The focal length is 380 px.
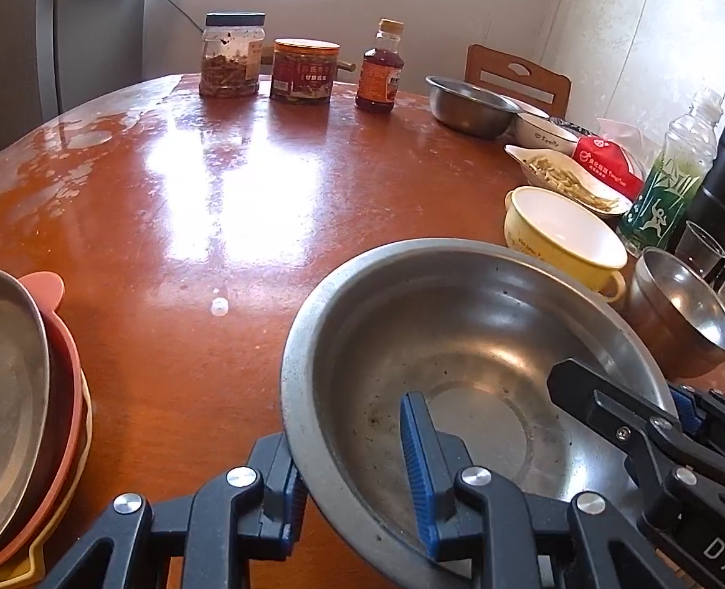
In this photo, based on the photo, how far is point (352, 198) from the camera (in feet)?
1.07

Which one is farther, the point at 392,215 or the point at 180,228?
the point at 392,215

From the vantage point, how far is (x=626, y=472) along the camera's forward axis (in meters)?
0.11

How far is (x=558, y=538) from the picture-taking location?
6.1cm

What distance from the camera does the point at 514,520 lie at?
62 millimetres

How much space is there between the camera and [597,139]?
46.5 cm

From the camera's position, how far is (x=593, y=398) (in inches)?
4.22

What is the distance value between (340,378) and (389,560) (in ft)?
0.22

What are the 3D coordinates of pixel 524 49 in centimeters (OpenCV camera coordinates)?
(65.8, -100.4, 122.1)

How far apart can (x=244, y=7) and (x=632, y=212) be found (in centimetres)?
134.3

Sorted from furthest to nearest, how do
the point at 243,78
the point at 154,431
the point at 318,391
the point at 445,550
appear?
1. the point at 243,78
2. the point at 154,431
3. the point at 318,391
4. the point at 445,550

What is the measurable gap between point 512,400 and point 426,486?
0.306 ft

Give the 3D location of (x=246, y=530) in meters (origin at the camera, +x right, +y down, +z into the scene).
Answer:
(-0.024, 0.049, 0.065)

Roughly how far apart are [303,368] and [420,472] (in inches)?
1.66

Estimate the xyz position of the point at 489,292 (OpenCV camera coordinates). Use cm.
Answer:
(5.6, -0.1, 16.3)

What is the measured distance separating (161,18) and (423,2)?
3.104 ft

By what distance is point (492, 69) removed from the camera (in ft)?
3.56

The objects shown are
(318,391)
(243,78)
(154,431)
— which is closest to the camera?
(318,391)

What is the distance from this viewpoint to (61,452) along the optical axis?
95 millimetres

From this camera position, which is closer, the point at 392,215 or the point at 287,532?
the point at 287,532

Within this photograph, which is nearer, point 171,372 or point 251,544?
point 251,544

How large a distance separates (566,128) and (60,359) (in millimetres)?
829

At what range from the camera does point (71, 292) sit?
0.627 ft
